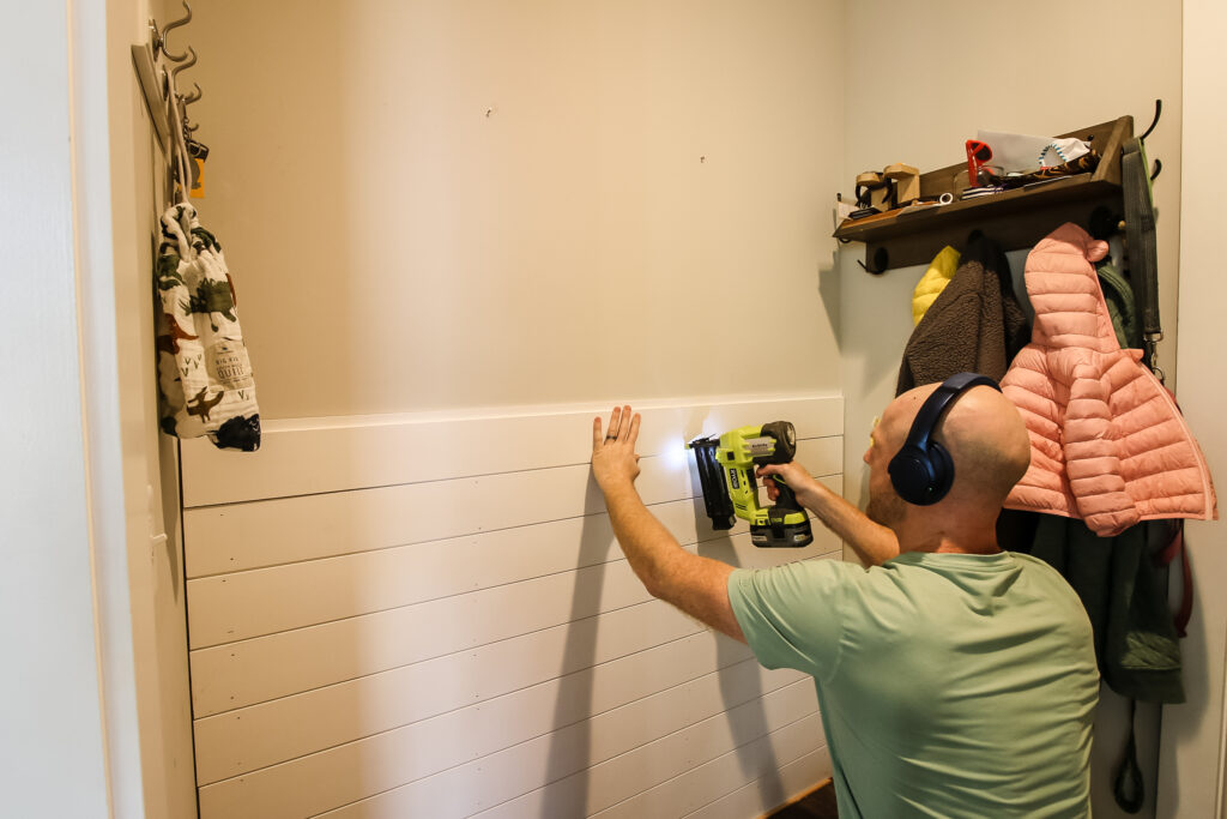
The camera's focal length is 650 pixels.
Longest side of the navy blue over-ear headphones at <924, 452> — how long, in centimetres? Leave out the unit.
18.9

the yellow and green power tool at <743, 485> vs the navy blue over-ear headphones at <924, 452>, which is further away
yellow and green power tool

